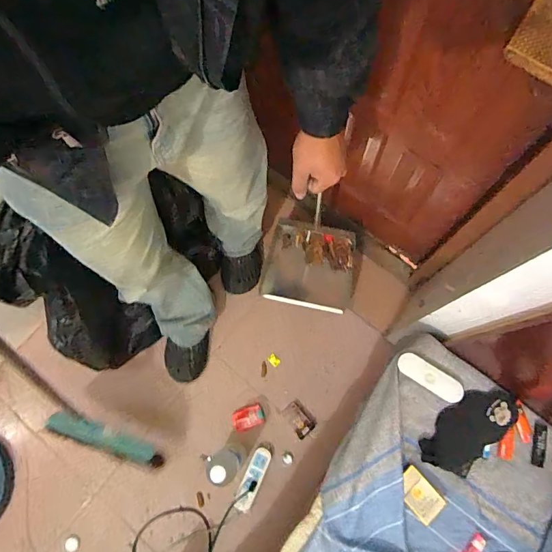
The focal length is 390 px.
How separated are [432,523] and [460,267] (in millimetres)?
540

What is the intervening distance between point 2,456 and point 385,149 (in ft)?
4.306

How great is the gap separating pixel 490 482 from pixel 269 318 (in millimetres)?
703

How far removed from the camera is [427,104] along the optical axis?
0.695m

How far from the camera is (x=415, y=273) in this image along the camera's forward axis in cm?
117.3

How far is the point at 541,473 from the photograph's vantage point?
2.270ft

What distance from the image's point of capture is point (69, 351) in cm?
104.2

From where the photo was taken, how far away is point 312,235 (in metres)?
1.194

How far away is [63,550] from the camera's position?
3.486 ft

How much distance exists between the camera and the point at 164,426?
3.826 ft

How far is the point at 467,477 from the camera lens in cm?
71.2

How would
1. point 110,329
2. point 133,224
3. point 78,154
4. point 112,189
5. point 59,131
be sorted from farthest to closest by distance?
point 110,329, point 133,224, point 112,189, point 78,154, point 59,131

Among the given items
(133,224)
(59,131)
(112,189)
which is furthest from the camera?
(133,224)

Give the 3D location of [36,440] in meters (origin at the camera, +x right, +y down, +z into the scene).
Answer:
(-0.657, 0.452, 1.142)

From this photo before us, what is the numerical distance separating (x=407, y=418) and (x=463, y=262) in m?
0.399

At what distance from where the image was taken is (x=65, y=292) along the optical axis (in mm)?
848

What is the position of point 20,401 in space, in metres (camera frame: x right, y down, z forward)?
(-0.719, 0.352, 1.169)

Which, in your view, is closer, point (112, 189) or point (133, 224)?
point (112, 189)

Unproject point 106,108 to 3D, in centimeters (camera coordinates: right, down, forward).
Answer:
(-18.4, -18.3, 43.5)

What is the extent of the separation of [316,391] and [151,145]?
2.802 ft

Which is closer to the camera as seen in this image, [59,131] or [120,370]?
[59,131]

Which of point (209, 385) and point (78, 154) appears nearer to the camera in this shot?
point (78, 154)

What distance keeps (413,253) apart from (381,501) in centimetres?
71.4
